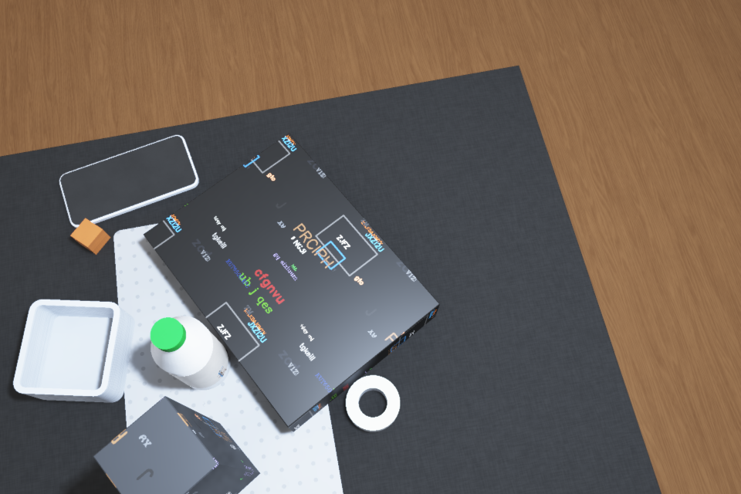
Of the bottle at pixel (x=189, y=352) and the cube at pixel (x=90, y=236), which is a longer way from the camera?
Answer: the cube
If I'm looking through this camera, how far away is the phone at pixel (x=128, y=181) (inches)?
Answer: 33.2 inches
Work out whether the spot at (x=559, y=142) or the bin at pixel (x=75, y=351) is the more distant one.
Answer: the spot at (x=559, y=142)
What depth does the camera see the spot at (x=183, y=96) at (inches)?
Answer: 77.3 inches
Of the two, the spot at (x=189, y=249) and the spot at (x=182, y=121), which is closest to the camera?
Answer: the spot at (x=189, y=249)
Next, the distance between the bottle at pixel (x=189, y=352) and the phone at pixel (x=128, y=181). Answer in inches.
Answer: 11.7 inches
Along the viewing direction, how far away is the spot at (x=354, y=390) (inches)?
Answer: 29.3 inches
